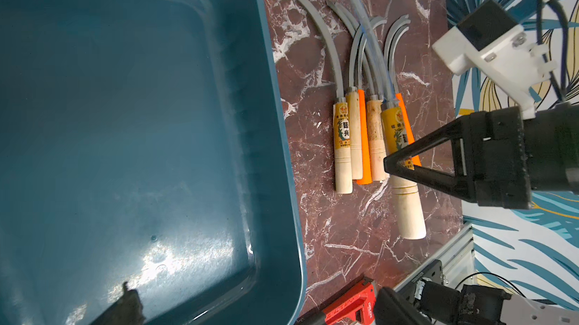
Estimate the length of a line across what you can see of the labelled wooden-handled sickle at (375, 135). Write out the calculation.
Actual size ~ 13.0 cm
Edge pixels: (373, 98), (379, 180)
Size in the image = sqrt((379 - 373)**2 + (180 - 98)**2) = 82 px
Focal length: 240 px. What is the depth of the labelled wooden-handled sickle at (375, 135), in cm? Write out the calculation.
Distance from the camera = focal length * actual size / size in the image = 240 * 13.0 / 82 = 38.0 cm
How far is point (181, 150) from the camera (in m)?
0.240
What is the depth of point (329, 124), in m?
0.362
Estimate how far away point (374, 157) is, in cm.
39.7
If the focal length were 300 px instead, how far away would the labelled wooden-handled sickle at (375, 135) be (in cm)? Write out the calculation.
Distance from the camera = focal length * actual size / size in the image = 300 * 13.0 / 82 = 47.6 cm
